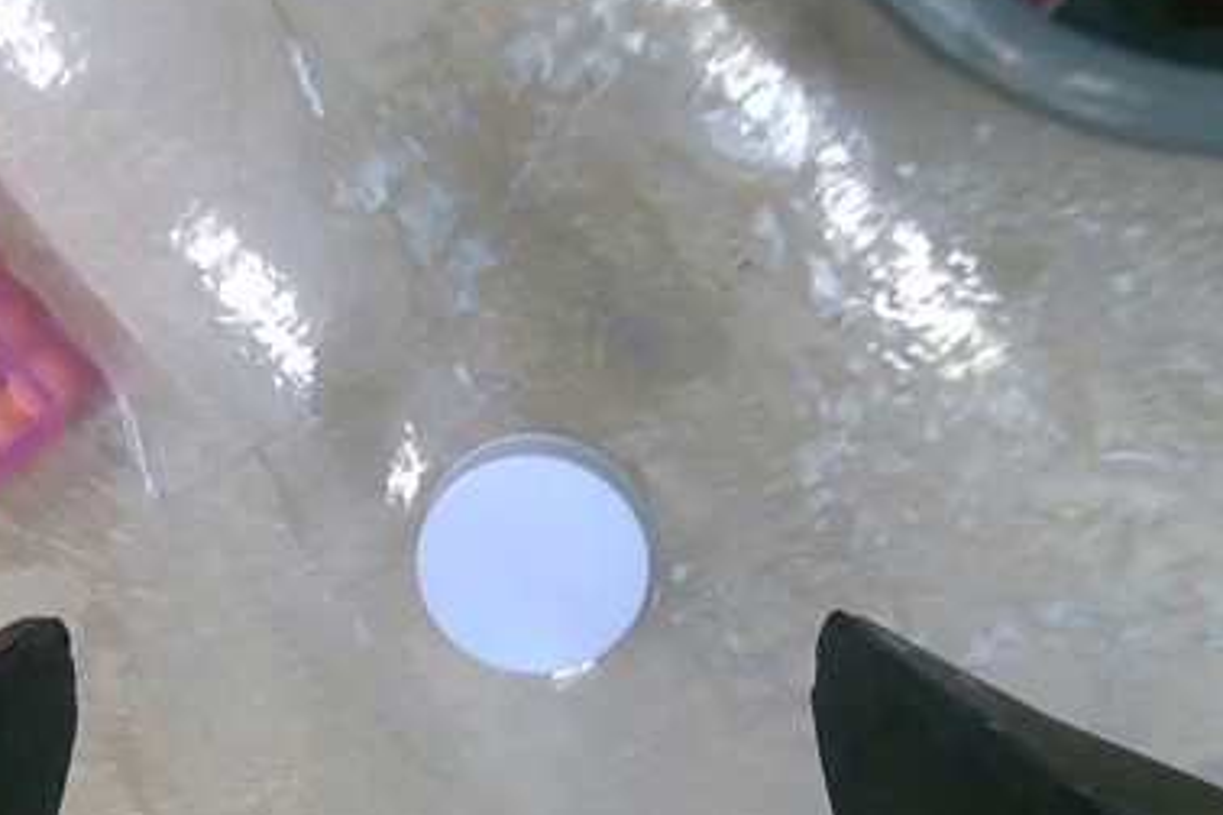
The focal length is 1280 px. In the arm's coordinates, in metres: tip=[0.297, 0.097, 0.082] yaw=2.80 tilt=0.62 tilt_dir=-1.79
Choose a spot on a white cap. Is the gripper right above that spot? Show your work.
White cap: pixel (535, 554)
Spot straight below the gripper: (478, 502)
Gap right in the image ~ 0.009 m
Gap up in the image ~ -0.008 m
Image right, in the arm's axes = (cos(yaw), sin(yaw)) = (cos(2.80), sin(2.80)) = (-0.942, 0.335)
Image up, in the arm's axes = (-sin(yaw), cos(yaw)) = (-0.335, -0.942)
Move = gap right * image right + gap up * image up = 0.009 * (-0.942, 0.335) + (-0.008) * (-0.335, -0.942) = (-0.006, 0.011) m
New position = tip + move = (0.297, 0.097) + (-0.006, 0.011) = (0.291, 0.108) m
Length of the move = sqrt((-0.006)**2 + 0.011**2) = 0.013 m
Lined up (within 0.02 m)? 0.013 < 0.02, so yes
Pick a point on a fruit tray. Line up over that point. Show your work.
Fruit tray: pixel (1011, 37)
Spot straight below the gripper: (478, 502)
Gap right in the image ~ 0.060 m
Gap up in the image ~ 0.067 m
Image right, in the arm's axes = (cos(yaw), sin(yaw)) = (cos(2.80), sin(2.80)) = (-0.942, 0.335)
Image up, in the arm's axes = (-sin(yaw), cos(yaw)) = (-0.335, -0.942)
Move = gap right * image right + gap up * image up = 0.060 * (-0.942, 0.335) + 0.067 * (-0.335, -0.942) = (-0.079, -0.043) m
New position = tip + move = (0.297, 0.097) + (-0.079, -0.043) = (0.218, 0.054) m
Length of the move = sqrt((-0.079)**2 + (-0.043)**2) = 0.090 m
Lined up already (within 0.02 m)? 0.090 >= 0.02, so no
